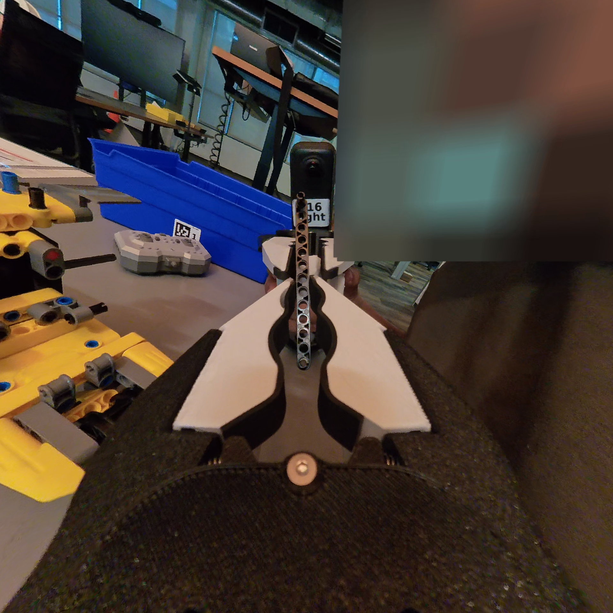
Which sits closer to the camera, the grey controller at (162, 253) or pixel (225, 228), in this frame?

The grey controller at (162, 253) is closer.

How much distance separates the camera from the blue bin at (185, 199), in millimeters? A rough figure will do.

Its depth is about 358 mm.

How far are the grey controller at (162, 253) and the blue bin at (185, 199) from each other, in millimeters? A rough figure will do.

99 mm

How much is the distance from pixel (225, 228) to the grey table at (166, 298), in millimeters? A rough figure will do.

Estimated: 140 mm.

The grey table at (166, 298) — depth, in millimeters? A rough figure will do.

Looks like 291 mm.

